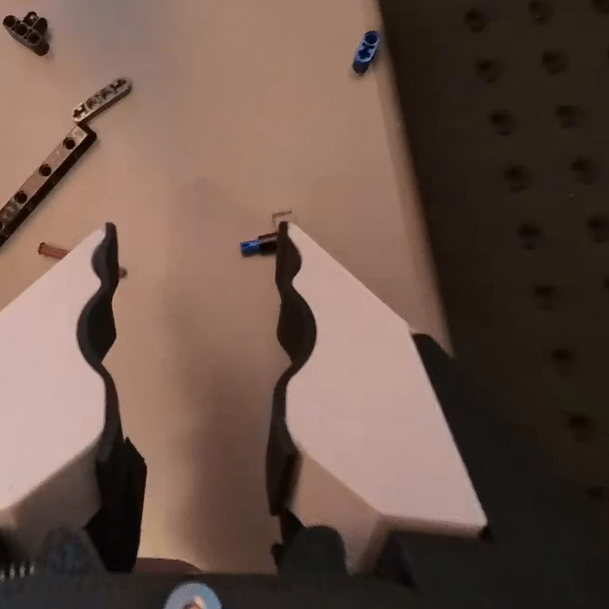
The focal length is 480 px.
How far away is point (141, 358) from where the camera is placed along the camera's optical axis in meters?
0.193

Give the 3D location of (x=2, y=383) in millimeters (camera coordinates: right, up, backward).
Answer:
(-51, -13, -72)

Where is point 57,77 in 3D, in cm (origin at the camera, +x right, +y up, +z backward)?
(-11.7, 10.7, -20.1)

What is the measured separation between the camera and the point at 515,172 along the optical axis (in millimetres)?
195

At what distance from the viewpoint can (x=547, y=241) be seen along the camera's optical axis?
0.633 ft

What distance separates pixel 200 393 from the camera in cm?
19.4

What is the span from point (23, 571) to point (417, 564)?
0.168 ft

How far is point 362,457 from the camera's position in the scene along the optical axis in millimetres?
74

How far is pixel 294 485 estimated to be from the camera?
7.3 centimetres

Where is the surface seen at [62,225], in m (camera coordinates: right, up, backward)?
(-0.109, 0.035, -0.195)

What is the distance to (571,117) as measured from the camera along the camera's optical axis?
20.0 cm

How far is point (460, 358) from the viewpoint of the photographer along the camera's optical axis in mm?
196

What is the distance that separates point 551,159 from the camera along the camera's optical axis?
0.644ft

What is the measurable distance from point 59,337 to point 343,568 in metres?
0.060
